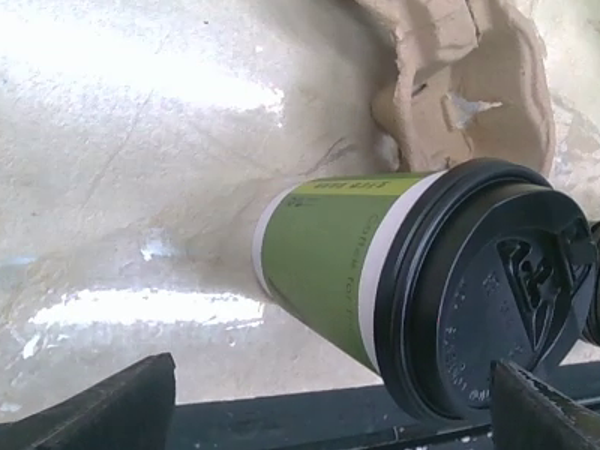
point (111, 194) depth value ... 23.2 centimeters
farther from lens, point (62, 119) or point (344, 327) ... Point (62, 119)
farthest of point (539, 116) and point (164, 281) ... Point (539, 116)
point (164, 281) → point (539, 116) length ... 20.4 centimeters
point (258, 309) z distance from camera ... 27.1 centimeters
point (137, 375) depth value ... 12.7 centimeters
